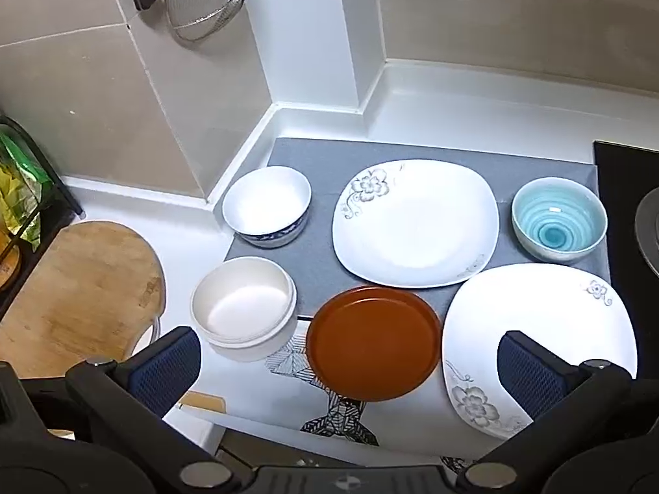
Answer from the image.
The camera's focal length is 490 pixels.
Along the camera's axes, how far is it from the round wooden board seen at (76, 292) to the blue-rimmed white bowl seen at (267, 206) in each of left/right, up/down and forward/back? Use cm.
28.4 cm right / 12.2 cm up / 2.3 cm forward
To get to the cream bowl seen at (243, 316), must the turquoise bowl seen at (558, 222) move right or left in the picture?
left
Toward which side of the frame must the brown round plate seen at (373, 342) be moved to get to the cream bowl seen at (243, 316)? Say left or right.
left
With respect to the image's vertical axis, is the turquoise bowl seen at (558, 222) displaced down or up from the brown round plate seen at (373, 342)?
up
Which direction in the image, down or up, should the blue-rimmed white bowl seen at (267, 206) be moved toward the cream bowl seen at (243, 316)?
down
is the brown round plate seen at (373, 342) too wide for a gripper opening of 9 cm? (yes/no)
yes
